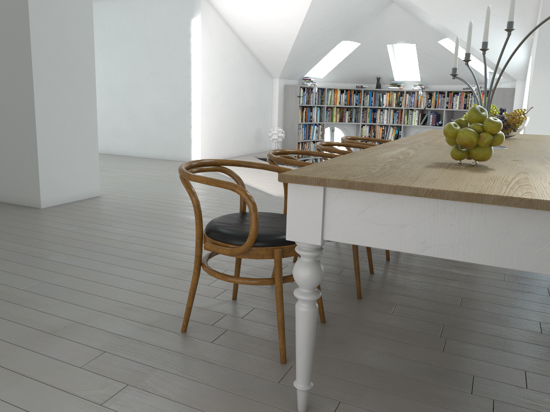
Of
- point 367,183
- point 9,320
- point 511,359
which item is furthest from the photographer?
point 9,320

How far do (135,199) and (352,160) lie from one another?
3.44 metres

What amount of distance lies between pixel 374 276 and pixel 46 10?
11.6 feet

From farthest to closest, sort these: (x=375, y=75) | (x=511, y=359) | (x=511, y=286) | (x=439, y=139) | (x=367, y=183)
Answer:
(x=375, y=75), (x=439, y=139), (x=511, y=286), (x=511, y=359), (x=367, y=183)

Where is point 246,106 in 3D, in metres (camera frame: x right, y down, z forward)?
(-0.52, -1.59, 8.85)

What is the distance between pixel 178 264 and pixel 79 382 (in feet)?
4.13

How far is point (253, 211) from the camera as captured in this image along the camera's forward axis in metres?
1.76

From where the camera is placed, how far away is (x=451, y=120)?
10267 millimetres

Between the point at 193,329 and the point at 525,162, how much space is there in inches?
61.0

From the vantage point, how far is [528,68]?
7.30 metres

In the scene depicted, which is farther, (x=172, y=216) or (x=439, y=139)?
(x=172, y=216)

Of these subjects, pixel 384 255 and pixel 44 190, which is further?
pixel 44 190

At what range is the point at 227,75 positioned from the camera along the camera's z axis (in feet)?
26.6

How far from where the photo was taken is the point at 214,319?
7.27 feet

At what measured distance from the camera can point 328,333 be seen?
2.12 metres

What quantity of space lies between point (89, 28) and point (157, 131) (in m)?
3.45

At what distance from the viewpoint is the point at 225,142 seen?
829 cm

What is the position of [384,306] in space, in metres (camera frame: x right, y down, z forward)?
(0.56, 0.58, 2.42)

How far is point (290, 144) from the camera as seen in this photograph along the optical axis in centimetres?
1009

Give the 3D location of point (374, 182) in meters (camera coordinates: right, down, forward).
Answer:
(0.27, -0.02, 1.28)

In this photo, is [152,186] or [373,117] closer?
[152,186]

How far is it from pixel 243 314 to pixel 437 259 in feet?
5.07

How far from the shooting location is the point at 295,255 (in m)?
1.90
